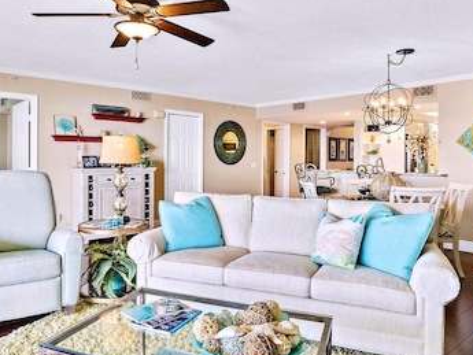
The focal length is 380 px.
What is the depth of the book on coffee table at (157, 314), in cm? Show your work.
Endpoints: (133, 327), (200, 310)
Actual size ~ 32.3 cm
Size in the image = sqrt((200 - 133)**2 + (327 - 310)**2) = 69 px
Distance = focal length * actual size / size in the image = 380 * 32.3 / 69 = 177.9 cm
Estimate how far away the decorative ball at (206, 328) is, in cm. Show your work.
Endpoints: (193, 334), (218, 321)
Actual size ~ 10.5 cm
Size in the image = sqrt((218 - 193)**2 + (334 - 321)**2) = 28 px
Distance = focal length * actual size / size in the image = 380 * 10.5 / 28 = 142.5 cm
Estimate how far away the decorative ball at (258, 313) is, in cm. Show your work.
Endpoints: (241, 317), (276, 317)
Actual size ~ 13.7 cm
Size in the image = 276 - 241 = 35 px
Distance = focal length * actual size / size in the image = 380 * 13.7 / 35 = 148.7 cm
